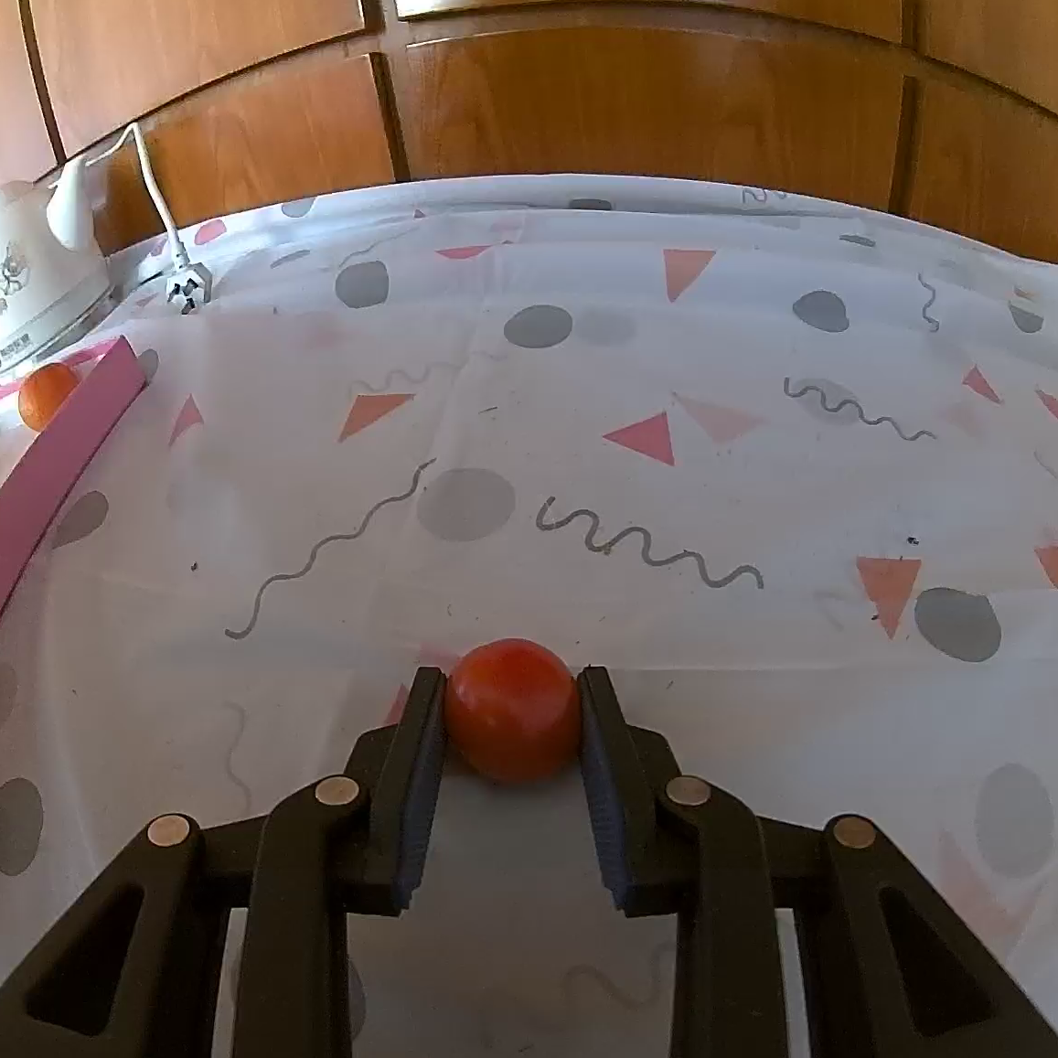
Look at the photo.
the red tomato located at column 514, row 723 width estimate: 0.027 metres
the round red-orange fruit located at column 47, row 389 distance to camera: 0.217 metres
